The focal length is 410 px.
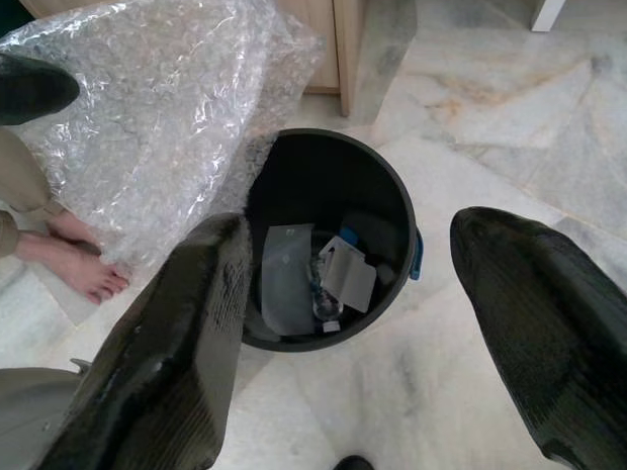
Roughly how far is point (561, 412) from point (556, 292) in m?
0.02

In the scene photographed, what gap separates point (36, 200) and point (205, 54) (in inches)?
25.23

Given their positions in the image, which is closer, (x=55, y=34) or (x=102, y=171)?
(x=55, y=34)

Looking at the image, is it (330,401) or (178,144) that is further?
(330,401)

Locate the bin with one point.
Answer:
(332, 217)

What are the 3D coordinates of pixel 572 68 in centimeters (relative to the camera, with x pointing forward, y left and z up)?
(85.3, -53.7, 34.6)

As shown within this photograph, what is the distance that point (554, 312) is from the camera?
0.06m

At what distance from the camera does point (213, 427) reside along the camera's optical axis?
0.07m

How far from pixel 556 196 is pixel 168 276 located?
0.85 meters

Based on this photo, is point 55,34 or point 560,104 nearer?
point 55,34

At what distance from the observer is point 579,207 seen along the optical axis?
752 mm

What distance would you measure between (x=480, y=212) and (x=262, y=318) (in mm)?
663

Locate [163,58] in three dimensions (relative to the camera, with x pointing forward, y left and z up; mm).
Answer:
(207, 77, 90)

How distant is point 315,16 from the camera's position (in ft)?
2.12

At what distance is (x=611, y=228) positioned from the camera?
73.3cm

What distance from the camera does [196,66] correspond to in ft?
0.69

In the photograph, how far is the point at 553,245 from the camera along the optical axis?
0.07m

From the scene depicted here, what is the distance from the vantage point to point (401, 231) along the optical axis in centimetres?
52.4
